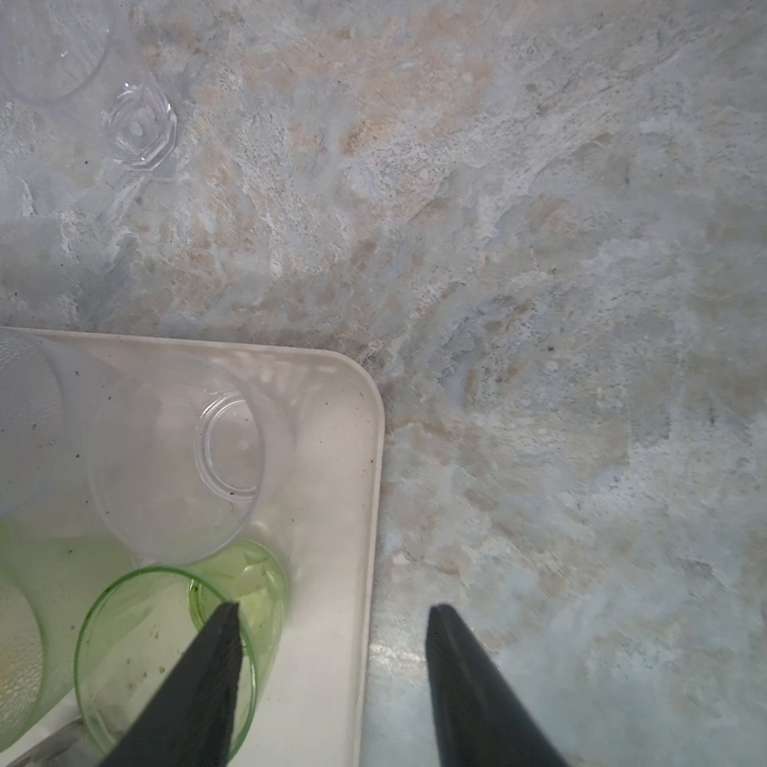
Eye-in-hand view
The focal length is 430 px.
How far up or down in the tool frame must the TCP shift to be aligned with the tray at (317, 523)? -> 3 in down
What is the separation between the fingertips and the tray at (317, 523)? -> 6 in
